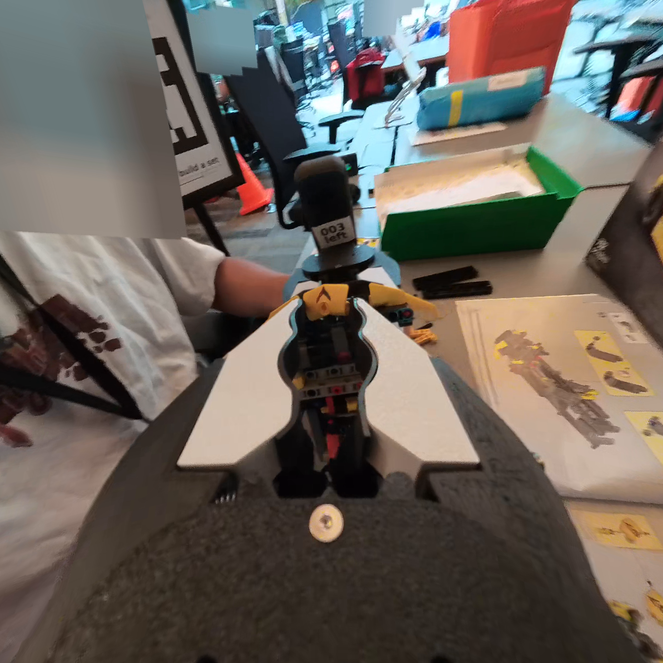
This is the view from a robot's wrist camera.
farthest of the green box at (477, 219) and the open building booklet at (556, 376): green box
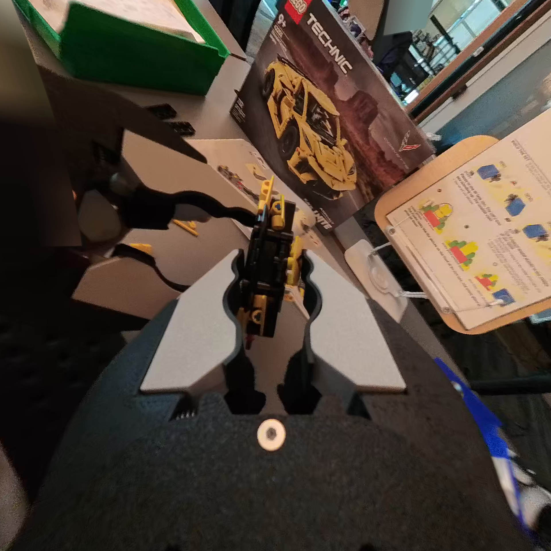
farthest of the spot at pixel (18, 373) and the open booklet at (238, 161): open booklet at (238, 161)
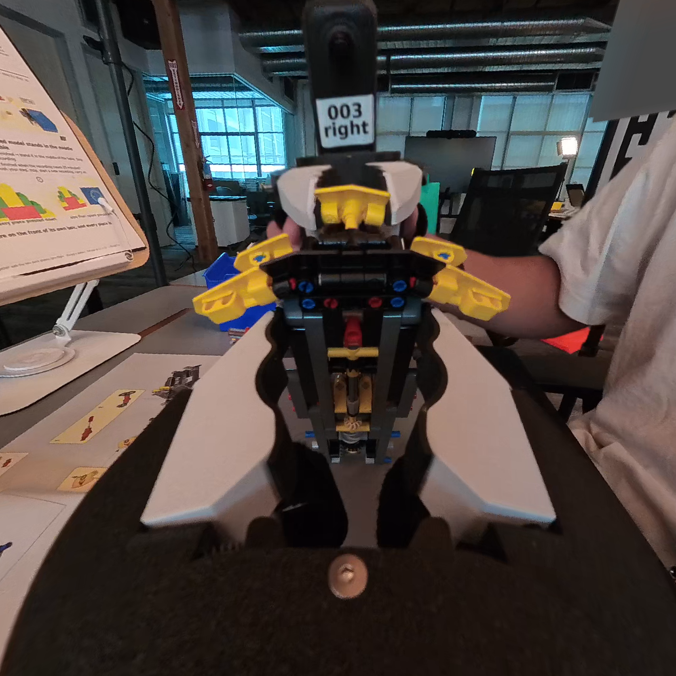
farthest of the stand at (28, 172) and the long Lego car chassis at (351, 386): stand
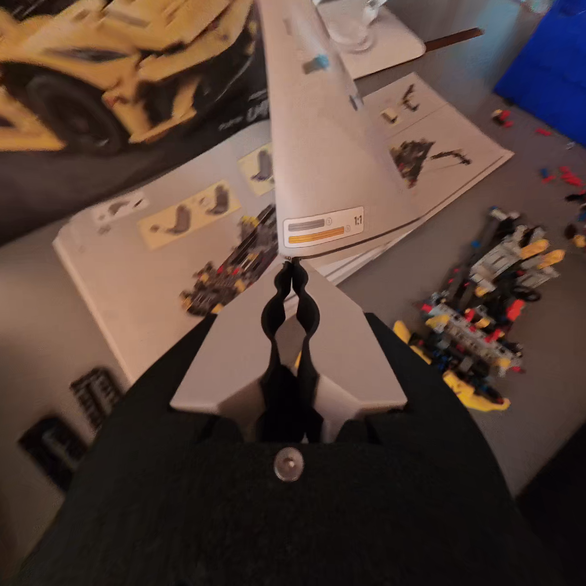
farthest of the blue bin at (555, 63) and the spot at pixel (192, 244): blue bin at (555, 63)
